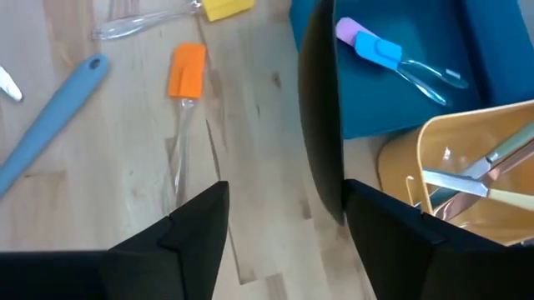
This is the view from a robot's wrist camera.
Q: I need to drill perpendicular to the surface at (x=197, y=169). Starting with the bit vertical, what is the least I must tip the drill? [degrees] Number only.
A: 0
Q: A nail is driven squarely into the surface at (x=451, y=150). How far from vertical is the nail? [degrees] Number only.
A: 3
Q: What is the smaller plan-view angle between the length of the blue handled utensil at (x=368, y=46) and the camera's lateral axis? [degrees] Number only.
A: 17
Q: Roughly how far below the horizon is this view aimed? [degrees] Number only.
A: 75
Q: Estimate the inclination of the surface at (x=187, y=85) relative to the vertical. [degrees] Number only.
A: 89
